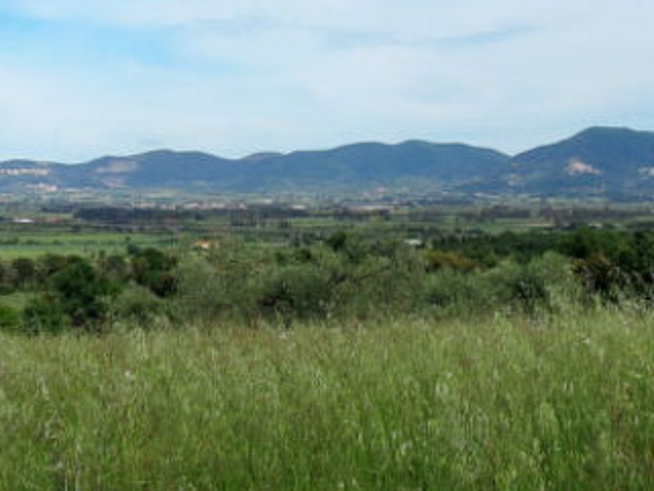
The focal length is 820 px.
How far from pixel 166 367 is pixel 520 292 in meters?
30.5

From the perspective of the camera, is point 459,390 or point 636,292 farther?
point 636,292

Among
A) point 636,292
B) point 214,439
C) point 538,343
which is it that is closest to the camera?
point 214,439

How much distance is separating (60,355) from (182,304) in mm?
23784

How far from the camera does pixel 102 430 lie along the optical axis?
5.28 metres

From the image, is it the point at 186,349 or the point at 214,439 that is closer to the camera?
the point at 214,439

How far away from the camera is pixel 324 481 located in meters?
4.27

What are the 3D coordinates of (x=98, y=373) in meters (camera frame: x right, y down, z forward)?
(-2.07, 1.14, 7.39)

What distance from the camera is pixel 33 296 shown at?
62.4 m

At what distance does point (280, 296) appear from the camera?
1263 inches

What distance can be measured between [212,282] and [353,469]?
95.1 feet

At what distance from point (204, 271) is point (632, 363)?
28.6 m

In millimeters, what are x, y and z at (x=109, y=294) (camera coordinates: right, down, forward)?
(-15101, 3325, 55945)

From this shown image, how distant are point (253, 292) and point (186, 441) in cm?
2696

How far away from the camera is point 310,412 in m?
5.42

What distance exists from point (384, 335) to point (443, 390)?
431 cm

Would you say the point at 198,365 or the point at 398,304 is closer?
the point at 198,365

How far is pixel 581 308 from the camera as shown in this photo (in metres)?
11.0

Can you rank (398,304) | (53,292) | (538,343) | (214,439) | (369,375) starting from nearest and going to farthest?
(214,439) < (369,375) < (538,343) < (398,304) < (53,292)

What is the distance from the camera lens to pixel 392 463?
4.37 metres

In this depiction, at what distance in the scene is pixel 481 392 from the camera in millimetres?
5363

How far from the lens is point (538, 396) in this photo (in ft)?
17.0

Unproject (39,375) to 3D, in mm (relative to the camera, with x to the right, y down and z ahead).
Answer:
(-2521, 1128, 7134)
